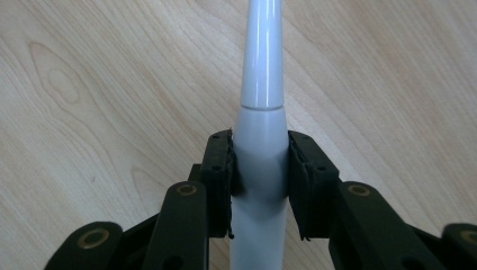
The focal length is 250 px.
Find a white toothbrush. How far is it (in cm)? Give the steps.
Location: (262, 101)
Opposite edges: (233, 134), (287, 135)
Size in the image = √((287 − 233)² + (135 − 134)²) = 54 px
True size ≈ 1.9 cm
Depth = focal length × true size ÷ size in the image = 250 × 1.9 ÷ 54 = 8.8 cm
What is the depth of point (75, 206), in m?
0.15
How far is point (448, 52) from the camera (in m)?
0.14
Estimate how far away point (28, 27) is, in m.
0.14
